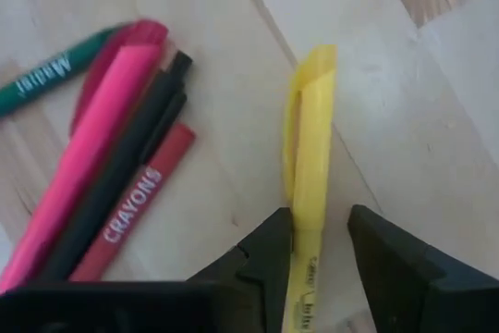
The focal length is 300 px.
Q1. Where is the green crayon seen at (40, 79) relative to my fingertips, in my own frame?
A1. 10.6 cm to the left; 4.8 cm up; 2.0 cm forward.

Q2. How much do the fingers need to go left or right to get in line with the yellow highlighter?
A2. 0.6 cm to the left.

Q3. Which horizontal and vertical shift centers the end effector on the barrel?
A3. 0.7 cm to the left; 0.3 cm down.

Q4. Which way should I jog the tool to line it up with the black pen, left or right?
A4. Left.

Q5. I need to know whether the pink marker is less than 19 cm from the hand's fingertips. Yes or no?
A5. Yes.

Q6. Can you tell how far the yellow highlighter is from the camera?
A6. 10.3 cm.

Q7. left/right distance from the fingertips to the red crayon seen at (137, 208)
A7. 6.9 cm to the left.

